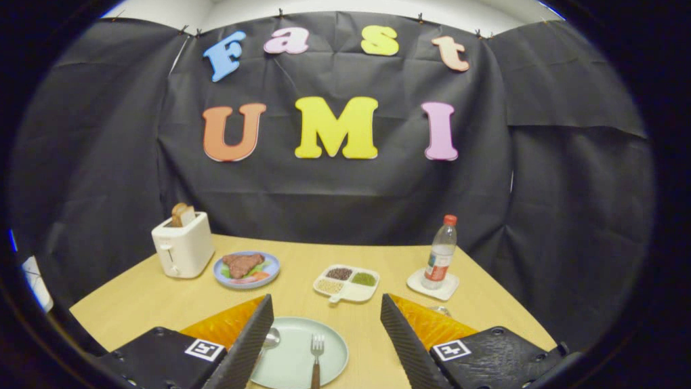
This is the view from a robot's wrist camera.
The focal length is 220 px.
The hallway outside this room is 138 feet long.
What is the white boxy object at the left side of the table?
It is a toaster with bread sticking out of the top.
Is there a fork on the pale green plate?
Yes, a fork is resting on the pale green plate.
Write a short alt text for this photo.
A gripper's view of a wooden table set with food and tableware in front of a black curtain with colourful letters.
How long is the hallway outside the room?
138 feet
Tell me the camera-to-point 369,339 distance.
326 millimeters, roughly.
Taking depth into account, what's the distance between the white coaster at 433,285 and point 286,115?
About 904 millimeters.
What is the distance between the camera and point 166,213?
The camera is 806 millimeters from point 166,213.
